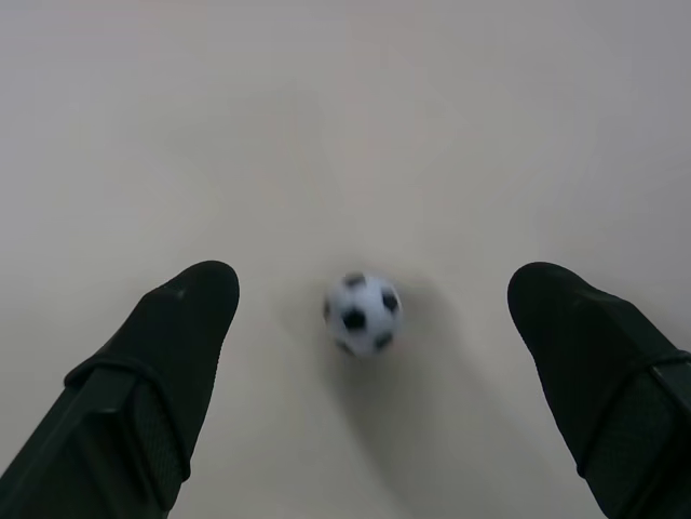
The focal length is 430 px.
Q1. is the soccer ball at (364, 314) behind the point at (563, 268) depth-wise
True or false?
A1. true

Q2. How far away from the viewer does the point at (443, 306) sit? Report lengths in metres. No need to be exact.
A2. approx. 0.12 metres

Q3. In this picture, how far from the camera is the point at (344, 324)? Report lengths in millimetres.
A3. approx. 121 millimetres

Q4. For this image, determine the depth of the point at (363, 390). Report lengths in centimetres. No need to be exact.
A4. approx. 12 centimetres

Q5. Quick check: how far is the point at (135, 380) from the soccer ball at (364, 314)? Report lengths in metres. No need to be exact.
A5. approx. 0.07 metres

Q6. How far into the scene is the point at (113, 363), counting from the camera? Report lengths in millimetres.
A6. approx. 62 millimetres

